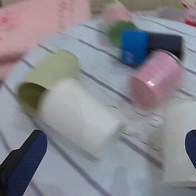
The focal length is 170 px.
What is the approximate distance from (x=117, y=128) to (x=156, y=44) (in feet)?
0.531

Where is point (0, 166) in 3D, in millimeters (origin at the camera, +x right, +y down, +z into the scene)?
(-50, 36, 74)

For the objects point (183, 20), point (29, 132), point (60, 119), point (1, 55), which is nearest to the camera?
point (60, 119)

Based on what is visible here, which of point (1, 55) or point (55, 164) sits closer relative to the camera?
point (55, 164)

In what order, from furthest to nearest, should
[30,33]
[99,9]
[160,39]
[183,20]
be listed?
[99,9] → [30,33] → [183,20] → [160,39]

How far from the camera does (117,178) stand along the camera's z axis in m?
0.187

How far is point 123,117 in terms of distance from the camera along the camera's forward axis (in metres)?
0.244

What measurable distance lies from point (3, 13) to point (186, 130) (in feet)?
4.835

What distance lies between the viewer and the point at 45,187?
0.608ft

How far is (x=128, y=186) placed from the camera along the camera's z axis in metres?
0.178

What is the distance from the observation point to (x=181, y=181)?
0.477 feet

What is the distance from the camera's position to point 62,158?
211 mm

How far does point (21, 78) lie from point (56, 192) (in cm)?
23.6

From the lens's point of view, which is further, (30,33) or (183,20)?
(30,33)

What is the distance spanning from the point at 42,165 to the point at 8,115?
0.386ft

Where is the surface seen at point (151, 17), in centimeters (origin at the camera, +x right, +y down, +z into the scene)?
(15.0, -22.9, 44.4)

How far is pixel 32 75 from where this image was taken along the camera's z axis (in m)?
0.219

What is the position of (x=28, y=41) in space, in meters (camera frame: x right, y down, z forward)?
(-0.349, -0.271, 0.779)

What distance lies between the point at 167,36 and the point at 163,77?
0.095 metres

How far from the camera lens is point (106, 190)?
0.584 feet

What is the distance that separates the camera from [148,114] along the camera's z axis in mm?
241

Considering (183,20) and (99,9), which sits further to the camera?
(99,9)

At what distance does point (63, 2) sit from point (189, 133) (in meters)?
1.370
